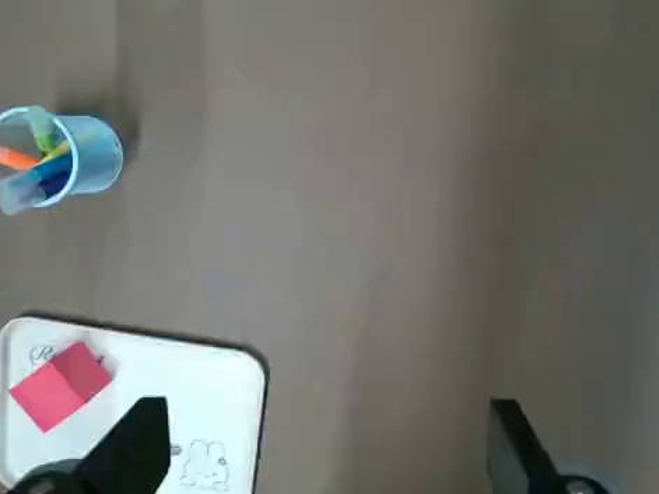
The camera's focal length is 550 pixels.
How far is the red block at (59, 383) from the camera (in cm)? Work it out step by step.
Real size ≈ 5.6 cm
Edge pixels: (44, 363), (77, 407)
Size in the image = √((77 - 44)² + (407 - 363)²) = 55 px
Depth = focal length · real size / size in the image = 550 · 5.6 / 55 = 56.0 cm
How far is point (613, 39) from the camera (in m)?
0.54
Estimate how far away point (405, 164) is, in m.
0.57
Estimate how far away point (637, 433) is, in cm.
60.7
